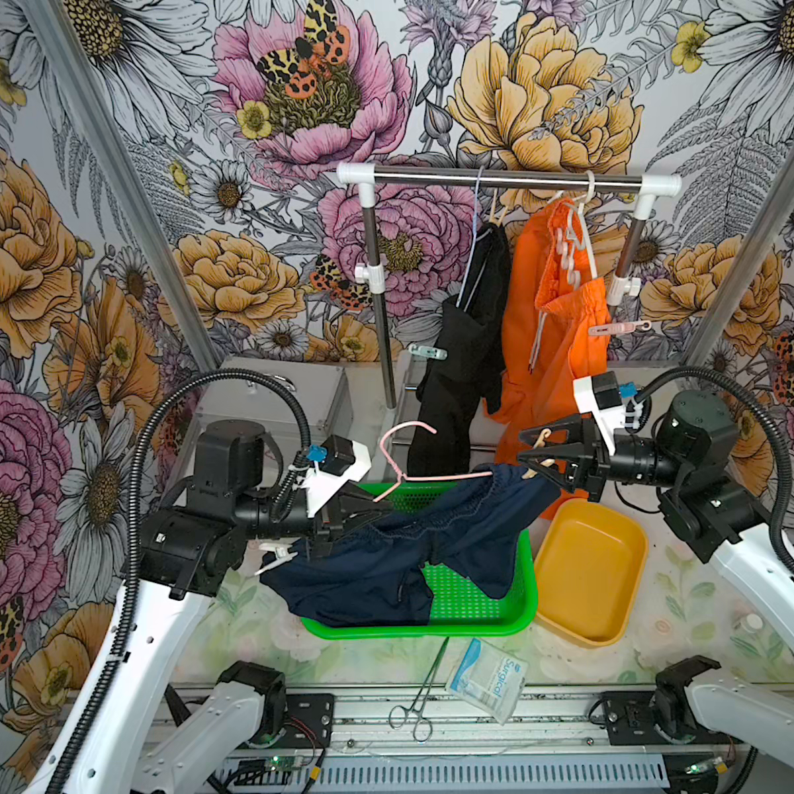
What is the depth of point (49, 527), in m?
0.742
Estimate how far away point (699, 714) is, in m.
0.628
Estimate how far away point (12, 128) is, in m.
0.675
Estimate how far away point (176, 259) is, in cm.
104.3
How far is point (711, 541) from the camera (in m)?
0.517
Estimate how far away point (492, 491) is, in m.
0.614
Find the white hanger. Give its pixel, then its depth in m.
(587, 238), 0.704 m
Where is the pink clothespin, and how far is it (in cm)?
(597, 329), 67.5 cm
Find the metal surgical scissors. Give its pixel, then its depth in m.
(422, 730), 0.751 m
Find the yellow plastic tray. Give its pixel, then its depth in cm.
(591, 557), 93.0 cm
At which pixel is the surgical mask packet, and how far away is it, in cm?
(489, 679), 78.9 cm
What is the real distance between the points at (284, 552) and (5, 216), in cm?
57.8
